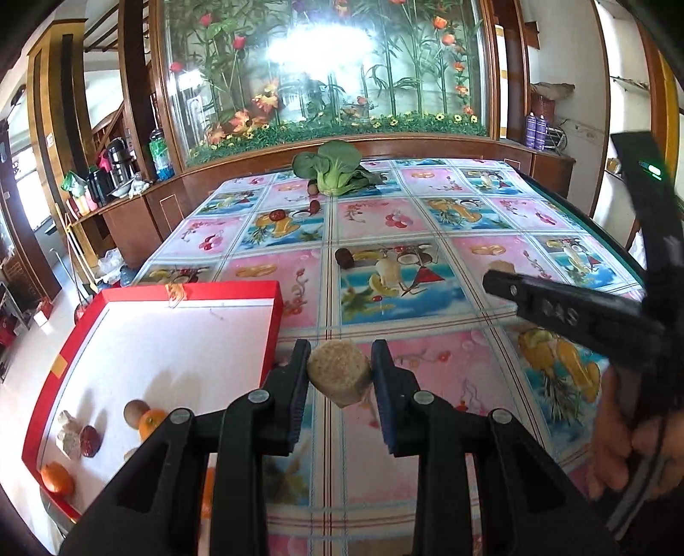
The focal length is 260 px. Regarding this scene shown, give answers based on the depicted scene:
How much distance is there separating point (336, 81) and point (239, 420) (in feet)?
4.725

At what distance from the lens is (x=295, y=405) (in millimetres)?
78

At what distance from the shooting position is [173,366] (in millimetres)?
192

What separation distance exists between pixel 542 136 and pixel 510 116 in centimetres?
27.2

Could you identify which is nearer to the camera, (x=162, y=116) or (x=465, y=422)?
(x=465, y=422)

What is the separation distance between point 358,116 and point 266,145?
0.496 metres

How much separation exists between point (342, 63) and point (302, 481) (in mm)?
1491

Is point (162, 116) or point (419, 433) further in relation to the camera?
point (162, 116)

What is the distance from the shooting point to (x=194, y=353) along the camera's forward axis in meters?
0.204

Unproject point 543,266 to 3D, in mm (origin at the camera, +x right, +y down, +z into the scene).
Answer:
(260, -20, 259)

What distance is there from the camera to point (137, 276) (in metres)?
0.310

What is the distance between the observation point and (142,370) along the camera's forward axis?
0.185 m

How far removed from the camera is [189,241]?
0.385m

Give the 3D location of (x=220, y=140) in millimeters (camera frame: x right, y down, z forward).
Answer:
(-629, -751, 1151)

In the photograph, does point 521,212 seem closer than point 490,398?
No

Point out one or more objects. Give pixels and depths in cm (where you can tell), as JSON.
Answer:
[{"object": "wooden cabinet", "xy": [551, 170], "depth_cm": 106.8}, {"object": "large glass panel", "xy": [329, 72]}, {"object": "blue-green bottle", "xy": [159, 154], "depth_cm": 104.9}, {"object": "low wooden ledge", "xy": [384, 143], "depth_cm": 116.8}, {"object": "pale tiled floor", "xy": [25, 342]}, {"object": "table", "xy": [470, 205], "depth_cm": 40.4}]

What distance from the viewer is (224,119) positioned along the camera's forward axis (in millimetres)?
1093

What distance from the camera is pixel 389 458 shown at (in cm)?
13.4
